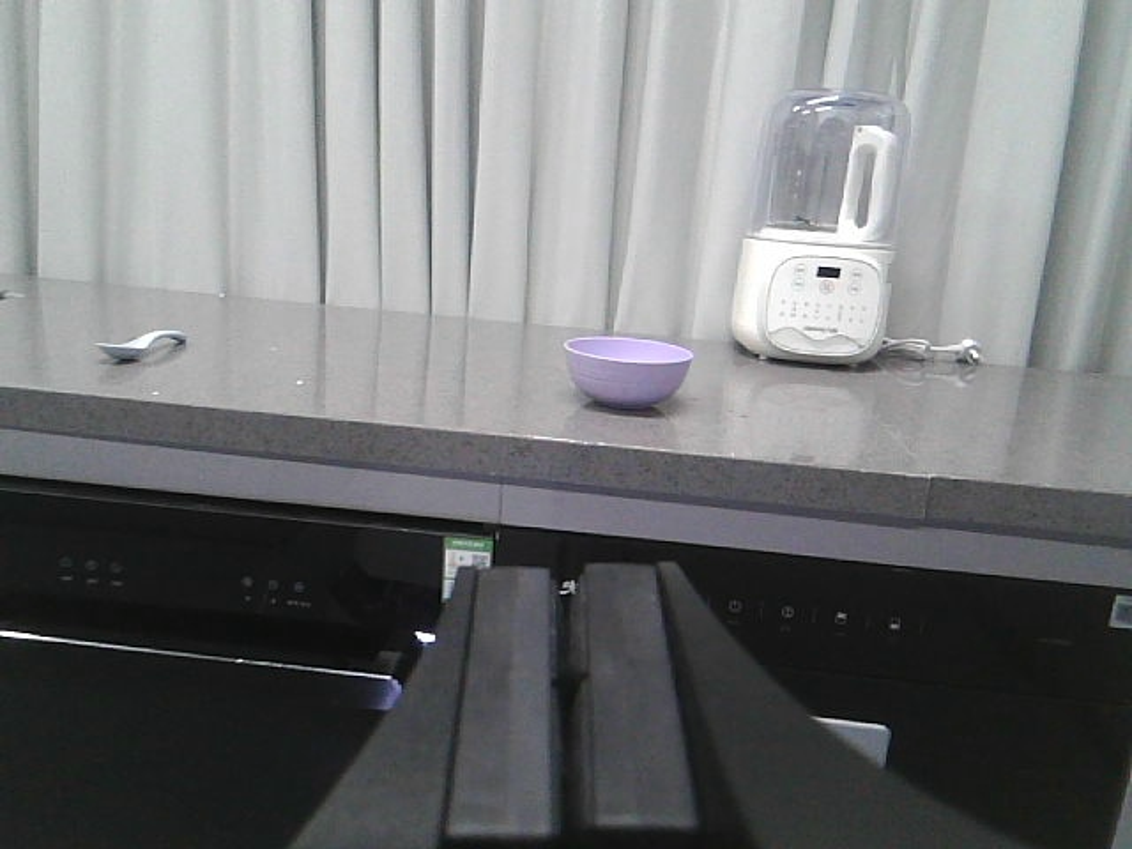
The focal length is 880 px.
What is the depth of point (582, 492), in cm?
78.1
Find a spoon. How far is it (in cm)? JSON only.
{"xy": [131, 349], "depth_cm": 92.1}
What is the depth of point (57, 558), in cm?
83.3
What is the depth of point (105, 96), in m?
1.425
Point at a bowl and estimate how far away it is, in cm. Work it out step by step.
Position in the image: (627, 372)
Endpoints: (570, 372), (687, 372)
Size in pixels = 687 - 570 = 117 px
Actual size: about 11.5 cm
Depth = focal length * actual size / size in pixels = 880 * 11.5 / 117 = 86.5 cm
